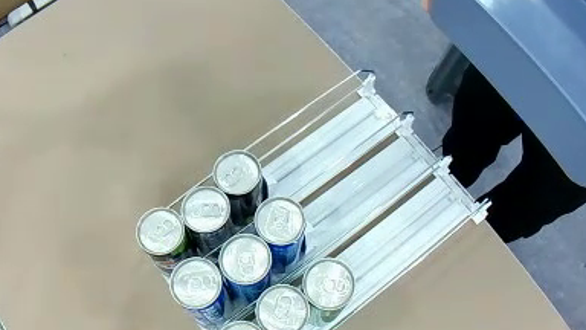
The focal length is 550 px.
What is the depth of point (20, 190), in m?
0.726
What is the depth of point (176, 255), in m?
0.575
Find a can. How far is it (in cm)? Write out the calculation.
Pixel: (246, 255)
Opposite edges: (222, 268), (269, 268)
Apparent size = 269 − 222 = 47 px
Actual size ≈ 4.6 cm
Depth = focal length × actual size ÷ apparent size = 550 × 4.6 ÷ 47 = 53.8 cm
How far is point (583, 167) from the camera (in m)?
0.455
